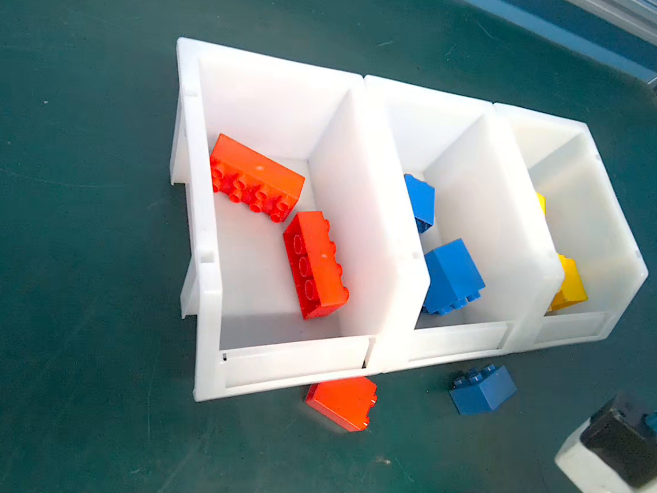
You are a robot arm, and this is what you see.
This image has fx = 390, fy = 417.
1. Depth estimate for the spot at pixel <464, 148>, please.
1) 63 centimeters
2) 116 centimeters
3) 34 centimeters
3
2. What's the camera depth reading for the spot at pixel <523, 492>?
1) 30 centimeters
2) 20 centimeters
1
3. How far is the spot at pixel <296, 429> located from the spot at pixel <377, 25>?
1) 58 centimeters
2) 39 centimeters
2
